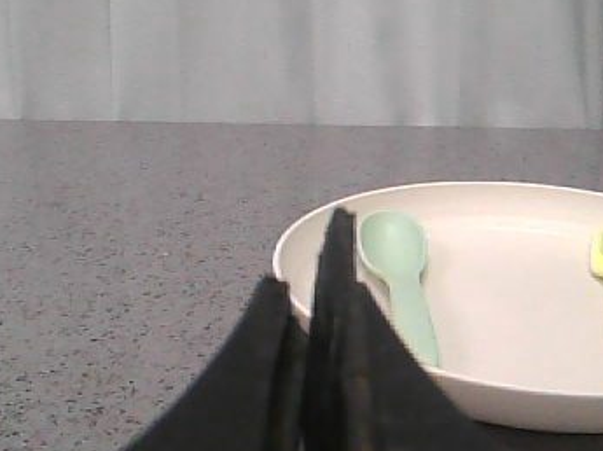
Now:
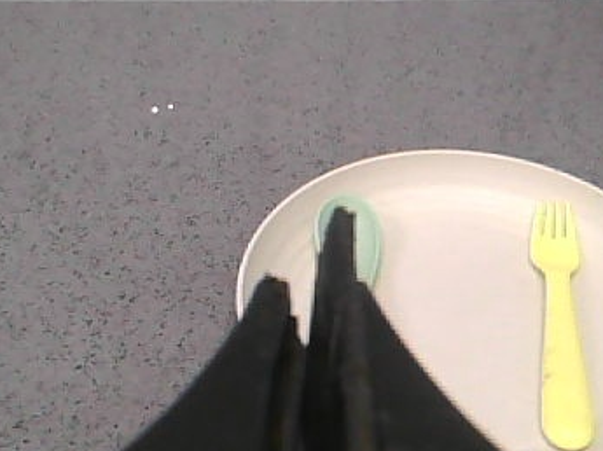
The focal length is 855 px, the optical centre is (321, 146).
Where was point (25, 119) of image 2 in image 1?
[61, 183]
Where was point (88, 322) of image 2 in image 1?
[108, 309]
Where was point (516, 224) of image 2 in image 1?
[573, 250]
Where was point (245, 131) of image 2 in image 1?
[283, 195]
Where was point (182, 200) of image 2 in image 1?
[216, 233]
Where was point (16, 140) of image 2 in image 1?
[50, 195]
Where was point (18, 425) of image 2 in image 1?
[21, 378]
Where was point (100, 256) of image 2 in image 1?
[127, 266]
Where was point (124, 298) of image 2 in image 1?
[150, 293]
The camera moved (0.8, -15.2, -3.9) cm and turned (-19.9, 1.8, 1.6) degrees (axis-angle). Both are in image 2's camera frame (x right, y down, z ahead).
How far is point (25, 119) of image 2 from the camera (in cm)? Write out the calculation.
In image 1: (61, 183)
Lens distortion: small
Without the rotation = (61, 183) rotated by (19.9, -1.8, -1.6) degrees = (15, -115)
Parallax in y = -115 - 119 = -234 px
Pixels from centre = -115 - 146 = -261 px
Depth = (focal length * move down - pixels from centre * move ahead) / parallax = (855 * (-15.2) - (-261) * (-3.9)) / (-234) = (-12996 - 1017.9) / (-234) = -14013.9 / (-234) = 59.9 cm
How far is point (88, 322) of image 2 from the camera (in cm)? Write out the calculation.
In image 1: (108, 309)
Lens distortion: small
Without the rotation = (108, 309) rotated by (19.9, -1.8, -1.6) degrees = (81, 15)
Parallax in y = 15 - 322 = -307 px
Pixels from centre = 15 - 146 = -131 px
Depth = (focal length * move down - pixels from centre * move ahead) / parallax = (855 * (-15.2) - (-131) * (-3.9)) / (-307) = (-12996 - 510.9) / (-307) = -13506.9 / (-307) = 44.0 cm
